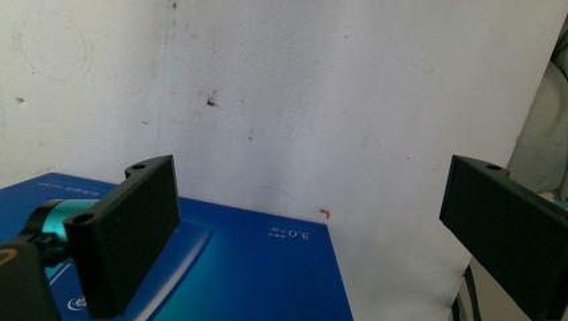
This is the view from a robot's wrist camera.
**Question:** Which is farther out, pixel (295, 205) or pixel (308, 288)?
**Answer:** Pixel (295, 205)

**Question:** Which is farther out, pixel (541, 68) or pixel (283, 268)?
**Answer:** Pixel (541, 68)

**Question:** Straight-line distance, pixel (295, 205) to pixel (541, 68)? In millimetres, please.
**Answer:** Approx. 226 millimeters

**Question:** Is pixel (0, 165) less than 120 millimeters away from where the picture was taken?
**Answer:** Nope

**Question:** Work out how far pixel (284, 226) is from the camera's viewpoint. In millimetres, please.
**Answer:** Approx. 239 millimeters

